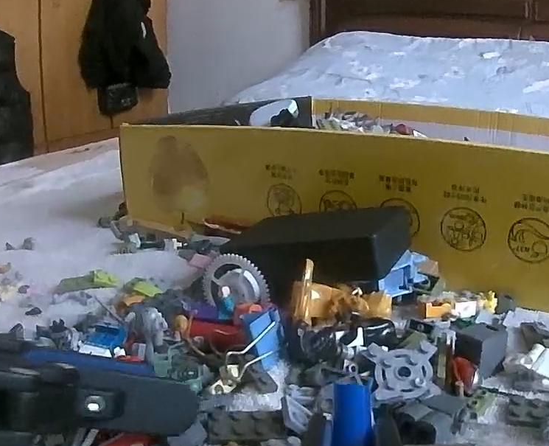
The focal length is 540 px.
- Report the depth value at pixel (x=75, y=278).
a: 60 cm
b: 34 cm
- b
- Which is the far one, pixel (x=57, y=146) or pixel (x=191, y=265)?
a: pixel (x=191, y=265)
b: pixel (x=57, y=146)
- b
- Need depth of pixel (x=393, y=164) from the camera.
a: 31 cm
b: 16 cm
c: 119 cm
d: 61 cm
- a
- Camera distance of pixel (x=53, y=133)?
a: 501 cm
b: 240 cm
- b
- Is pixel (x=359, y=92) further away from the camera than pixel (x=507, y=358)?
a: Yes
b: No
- a
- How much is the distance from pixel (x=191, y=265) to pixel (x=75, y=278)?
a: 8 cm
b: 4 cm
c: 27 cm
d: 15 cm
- a
